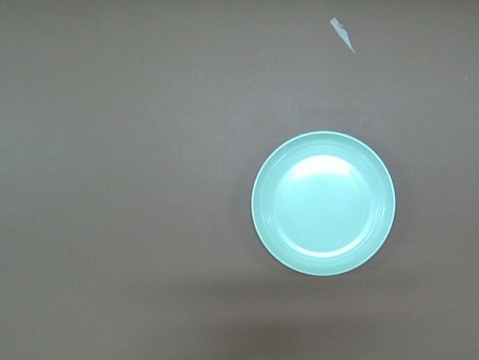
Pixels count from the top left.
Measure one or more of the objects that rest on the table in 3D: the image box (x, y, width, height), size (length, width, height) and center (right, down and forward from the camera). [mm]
1. mint green plate: [251, 131, 145, 145]; [193, 193, 20]; [117, 34, 546] mm

